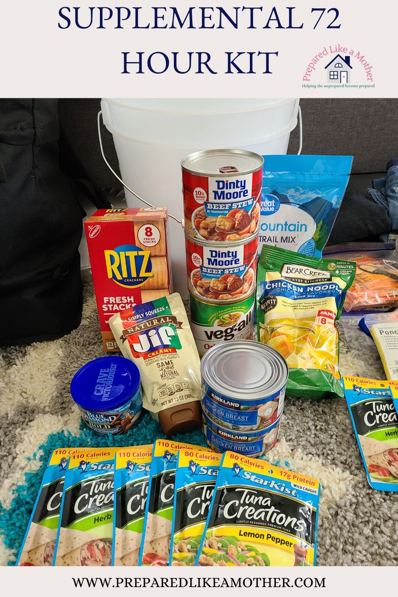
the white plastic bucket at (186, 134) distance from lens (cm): 79.4
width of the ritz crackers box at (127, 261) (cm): 10.9
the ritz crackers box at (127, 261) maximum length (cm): 19.0
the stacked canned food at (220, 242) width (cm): 8.6
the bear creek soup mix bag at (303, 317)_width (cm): 11.4
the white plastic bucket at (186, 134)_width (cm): 27.9
